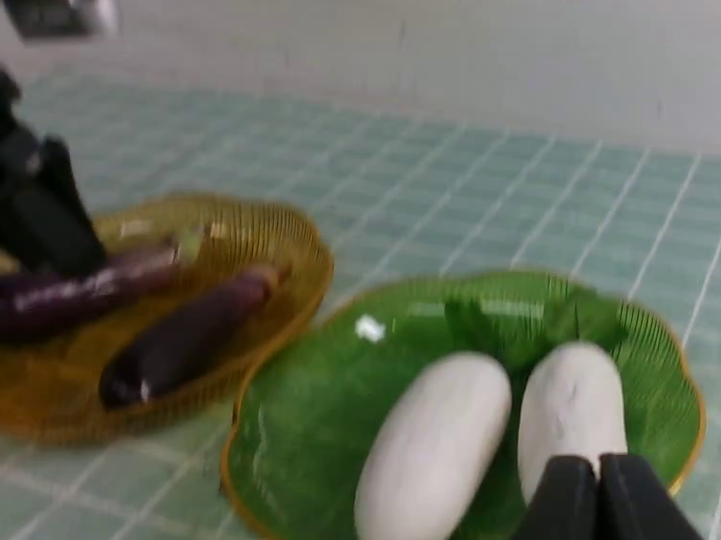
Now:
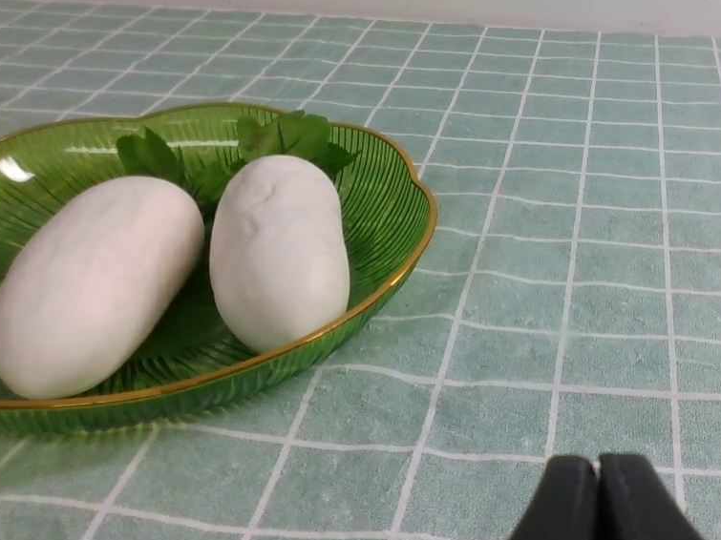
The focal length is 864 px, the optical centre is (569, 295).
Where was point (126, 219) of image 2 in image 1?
[459, 410]
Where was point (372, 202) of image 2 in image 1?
[645, 381]
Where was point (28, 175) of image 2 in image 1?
[378, 332]
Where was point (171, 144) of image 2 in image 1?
[486, 307]
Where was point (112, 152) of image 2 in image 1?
[439, 308]
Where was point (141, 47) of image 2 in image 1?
[451, 173]
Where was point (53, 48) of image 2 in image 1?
[382, 169]
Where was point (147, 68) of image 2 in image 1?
[456, 198]
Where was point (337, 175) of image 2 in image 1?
[616, 348]
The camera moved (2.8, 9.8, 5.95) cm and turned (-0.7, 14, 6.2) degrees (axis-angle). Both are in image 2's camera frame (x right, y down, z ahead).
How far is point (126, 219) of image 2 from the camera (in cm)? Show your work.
Match in image 1: (459, 410)
Lens distortion: small
Without the rotation = (459, 410) rotated by (0.7, -14, -6.2) degrees = (248, 430)
Parallax in y = 430 - 219 = 211 px
Pixels from centre = 430 - 295 = 135 px
Depth = (focal length · move down - pixels from centre · move ahead) / parallax = (864 · 9.8 - 135 · 5.95) / 211 = (8467.2 - 803.25) / 211 = 7663.95 / 211 = 36.3 cm
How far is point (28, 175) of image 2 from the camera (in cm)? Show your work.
Match in image 1: (378, 332)
Lens distortion: small
Without the rotation = (378, 332) rotated by (0.7, -14, -6.2) degrees = (145, 359)
Parallax in y = 359 - 175 = 184 px
Pixels from centre = 359 - 295 = 64 px
Depth = (focal length · move down - pixels from centre · move ahead) / parallax = (864 · 9.8 - 64 · 5.95) / 184 = (8467.2 - 380.8) / 184 = 8086.4 / 184 = 43.9 cm
